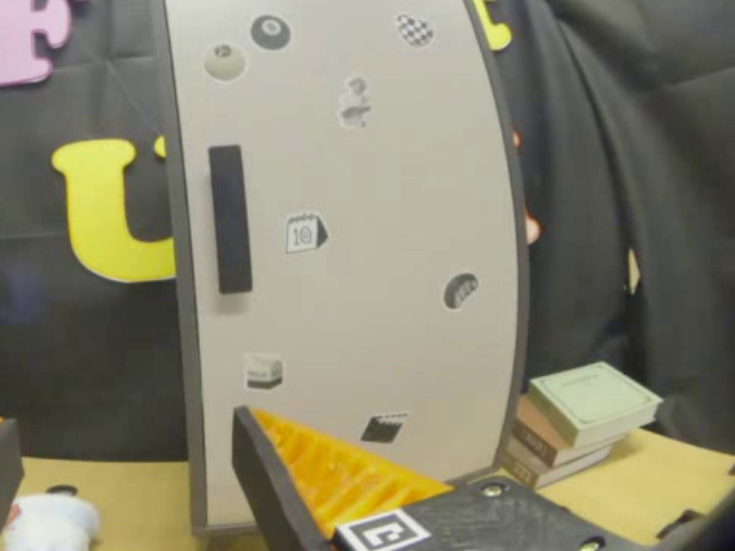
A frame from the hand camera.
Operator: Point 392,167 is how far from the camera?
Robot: 49.0 centimeters.
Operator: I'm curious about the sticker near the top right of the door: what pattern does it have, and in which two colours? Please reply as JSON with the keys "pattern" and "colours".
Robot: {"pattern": "checkered", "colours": ["black", "white"]}
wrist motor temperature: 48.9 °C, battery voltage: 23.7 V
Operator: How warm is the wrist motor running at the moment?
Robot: The wrist motor is at 48.9 °C.
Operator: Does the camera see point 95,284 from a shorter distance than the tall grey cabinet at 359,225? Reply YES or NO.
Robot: NO.
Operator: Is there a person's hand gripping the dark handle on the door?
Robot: No, nobody is touching it.
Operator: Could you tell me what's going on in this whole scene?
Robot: A pale door with a dark handle and several black-and-white stickers stands on a tan surface, with a small stack of books to its right. Dark fabric hangs behind it, decorated with colourful letter shapes. Part of a black and orange gripper reaches in from the bottom of the view.
